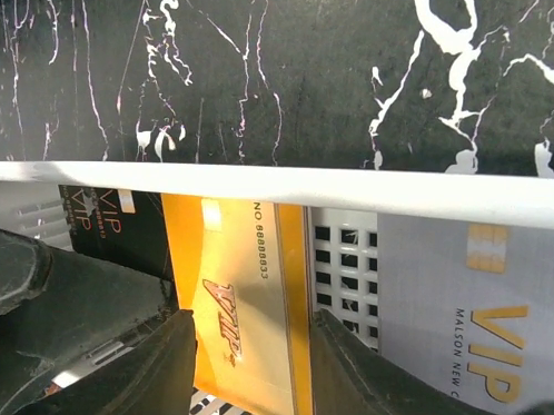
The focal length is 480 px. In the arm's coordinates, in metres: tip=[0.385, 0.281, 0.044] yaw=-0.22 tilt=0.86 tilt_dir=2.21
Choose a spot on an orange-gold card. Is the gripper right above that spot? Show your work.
Orange-gold card: pixel (235, 238)
Spot straight below the gripper: (272, 305)
Offset right in the image ~ -0.016 m
Offset up in the image ~ 0.020 m
Image right, in the arm's axes = (cos(yaw), sin(yaw)) = (cos(-0.22), sin(-0.22)) = (0.976, -0.218)
Image up, in the arm's axes = (-sin(yaw), cos(yaw)) = (0.218, 0.976)
Move = offset right * image right + offset up * image up = -0.016 * (0.976, -0.218) + 0.020 * (0.218, 0.976) = (-0.011, 0.023) m
New position = tip + move = (0.385, 0.281) + (-0.011, 0.023) = (0.374, 0.304) m
Distance to move = sqrt((-0.011)**2 + 0.023**2) = 0.025 m
Lined up (within 0.02 m)? 0.025 >= 0.02, so no
